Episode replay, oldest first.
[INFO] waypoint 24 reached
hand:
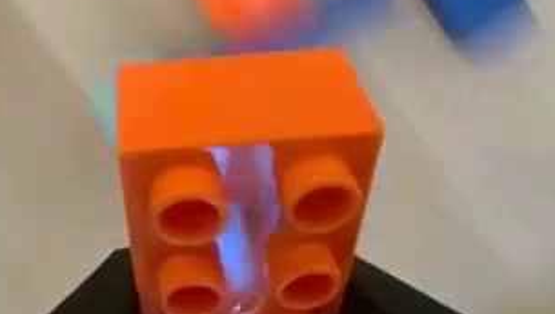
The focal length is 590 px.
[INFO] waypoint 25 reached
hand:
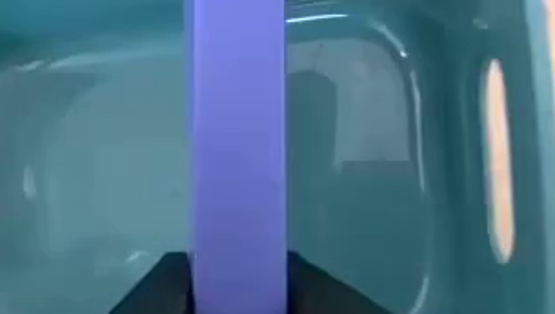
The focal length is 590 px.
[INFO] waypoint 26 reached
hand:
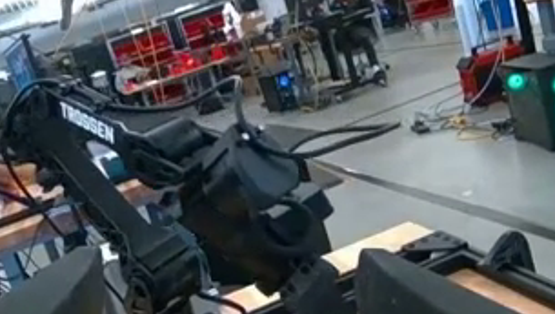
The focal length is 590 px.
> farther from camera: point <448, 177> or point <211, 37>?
Point <211, 37>.
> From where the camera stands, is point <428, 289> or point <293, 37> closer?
Point <428, 289>.
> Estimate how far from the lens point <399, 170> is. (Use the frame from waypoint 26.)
~410.8 cm.
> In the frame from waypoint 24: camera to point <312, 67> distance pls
~8.0 cm.
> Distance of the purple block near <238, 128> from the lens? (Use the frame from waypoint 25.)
~8.2 cm.
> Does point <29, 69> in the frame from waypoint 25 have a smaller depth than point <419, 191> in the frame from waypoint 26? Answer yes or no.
Yes.
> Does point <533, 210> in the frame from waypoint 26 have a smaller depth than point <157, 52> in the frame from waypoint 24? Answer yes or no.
No.
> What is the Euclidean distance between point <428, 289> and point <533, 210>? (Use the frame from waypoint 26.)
~307.4 cm.
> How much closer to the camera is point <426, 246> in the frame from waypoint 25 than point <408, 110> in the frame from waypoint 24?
10.2 cm.
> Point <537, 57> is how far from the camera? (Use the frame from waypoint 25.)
~9.4 cm.
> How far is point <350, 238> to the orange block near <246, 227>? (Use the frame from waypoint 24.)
~1.4 cm.
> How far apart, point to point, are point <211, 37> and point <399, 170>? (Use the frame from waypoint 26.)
~259.7 cm.
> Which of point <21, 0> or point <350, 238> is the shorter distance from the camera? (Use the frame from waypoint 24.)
Point <350, 238>.
